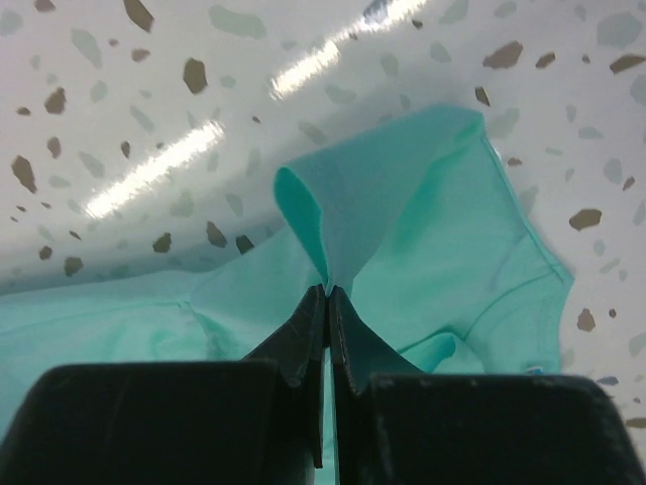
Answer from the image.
Query: Please tell me whether the spot at column 130, row 258 or the spot at column 474, row 167 is farther from the camera. Use a full sentence.
Result: In terms of distance to the camera, between the spot at column 130, row 258 and the spot at column 474, row 167 the larger belongs to the spot at column 130, row 258.
Query: Estimate the camera's range to the spot at column 458, row 204. Use a full sentence.
Result: The z-distance from the camera to the spot at column 458, row 204 is 24.5 centimeters.
Query: Say how far the spot at column 509, row 248 is from the spot at column 544, row 283. Use a full sentence.
Result: The 3D distance between the spot at column 509, row 248 and the spot at column 544, row 283 comes to 3.9 centimeters.
Query: Distance of the spot at column 544, row 283 from the lens? Use a full sentence.
Result: The camera is separated from the spot at column 544, row 283 by 27.0 centimeters.
Query: The spot at column 49, row 80 is how far from the camera? Use a full sentence.
Result: The spot at column 49, row 80 lies at roughly 23.5 centimeters from the camera.
